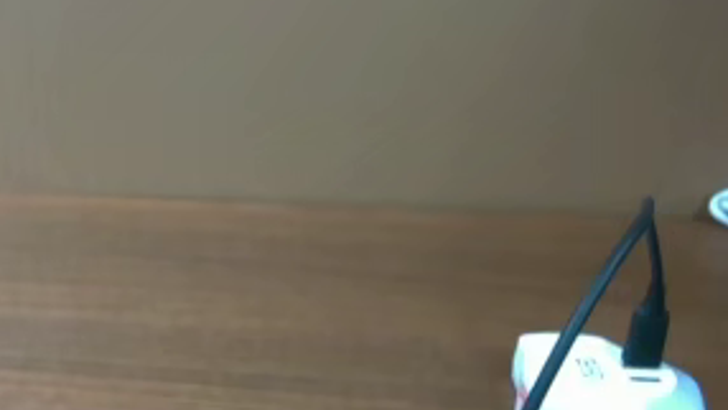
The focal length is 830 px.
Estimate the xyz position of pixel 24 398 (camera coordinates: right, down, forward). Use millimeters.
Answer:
(-172, 98, 395)

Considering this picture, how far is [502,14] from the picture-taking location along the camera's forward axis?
0.601m

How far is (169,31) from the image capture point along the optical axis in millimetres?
586

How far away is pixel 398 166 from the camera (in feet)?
2.114

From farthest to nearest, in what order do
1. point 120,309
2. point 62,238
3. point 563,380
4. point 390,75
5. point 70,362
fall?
point 390,75
point 62,238
point 120,309
point 70,362
point 563,380

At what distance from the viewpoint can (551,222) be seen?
642 millimetres

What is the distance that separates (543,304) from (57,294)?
0.300 meters

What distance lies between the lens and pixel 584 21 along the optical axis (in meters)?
0.608

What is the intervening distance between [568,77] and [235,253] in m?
0.272

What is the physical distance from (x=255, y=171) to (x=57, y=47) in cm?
17.6

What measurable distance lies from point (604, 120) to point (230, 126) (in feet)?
0.905

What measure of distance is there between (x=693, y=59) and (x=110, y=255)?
1.417 feet

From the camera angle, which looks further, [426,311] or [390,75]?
[390,75]

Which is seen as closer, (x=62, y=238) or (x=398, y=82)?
(x=62, y=238)

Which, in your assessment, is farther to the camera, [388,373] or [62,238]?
[62,238]

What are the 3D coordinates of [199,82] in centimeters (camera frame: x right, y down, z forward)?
(-12.2, -9.0, 60.3)

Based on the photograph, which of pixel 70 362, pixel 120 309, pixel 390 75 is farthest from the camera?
pixel 390 75

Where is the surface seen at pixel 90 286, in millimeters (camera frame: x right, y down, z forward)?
(-173, 51, 502)

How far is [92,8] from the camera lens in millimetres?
574

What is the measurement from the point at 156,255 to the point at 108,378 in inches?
5.47

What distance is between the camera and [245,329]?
472 mm

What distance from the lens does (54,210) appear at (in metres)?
0.600

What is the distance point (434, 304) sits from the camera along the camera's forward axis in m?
0.518
